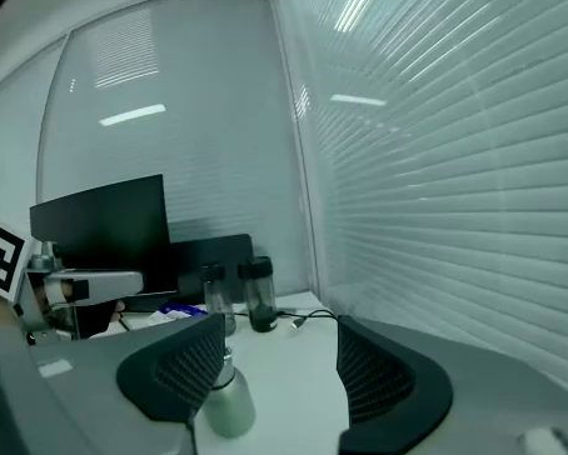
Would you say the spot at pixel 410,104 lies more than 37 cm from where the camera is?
No.
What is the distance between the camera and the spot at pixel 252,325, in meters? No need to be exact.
0.48 m.
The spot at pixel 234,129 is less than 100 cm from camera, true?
Yes.
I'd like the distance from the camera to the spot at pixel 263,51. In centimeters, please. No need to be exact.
65 cm.
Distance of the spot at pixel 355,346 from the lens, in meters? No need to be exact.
0.08 m.
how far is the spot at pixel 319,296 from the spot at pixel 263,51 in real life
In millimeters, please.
1073 mm.
